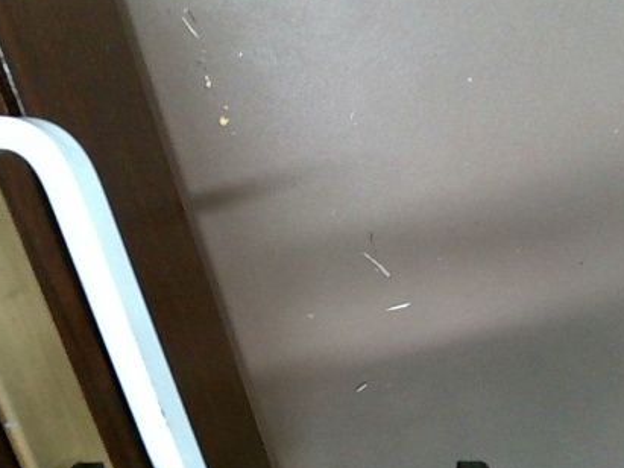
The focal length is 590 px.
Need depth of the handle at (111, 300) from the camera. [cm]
about 13.7cm
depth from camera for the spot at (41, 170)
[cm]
about 13.4cm
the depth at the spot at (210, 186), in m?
about 0.289m
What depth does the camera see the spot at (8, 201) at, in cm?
about 15.5cm
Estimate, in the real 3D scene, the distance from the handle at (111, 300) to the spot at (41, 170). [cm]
about 3.3cm
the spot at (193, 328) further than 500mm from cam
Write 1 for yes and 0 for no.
0
